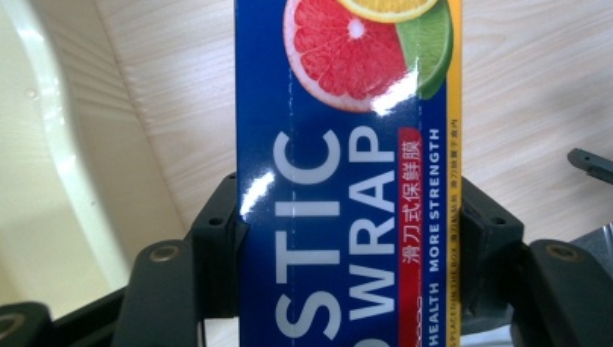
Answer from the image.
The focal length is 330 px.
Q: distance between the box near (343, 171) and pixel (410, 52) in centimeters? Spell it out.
Three centimetres
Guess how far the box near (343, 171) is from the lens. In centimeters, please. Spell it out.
Eight centimetres
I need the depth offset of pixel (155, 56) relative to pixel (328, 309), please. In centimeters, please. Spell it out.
Nineteen centimetres
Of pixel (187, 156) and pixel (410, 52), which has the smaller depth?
Pixel (410, 52)
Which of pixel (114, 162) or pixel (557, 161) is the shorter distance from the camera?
Pixel (114, 162)
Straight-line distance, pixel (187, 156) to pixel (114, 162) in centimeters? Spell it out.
Nine centimetres
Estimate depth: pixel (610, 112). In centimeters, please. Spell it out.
Thirty-six centimetres
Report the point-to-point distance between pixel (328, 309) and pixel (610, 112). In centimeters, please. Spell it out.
Forty-four centimetres
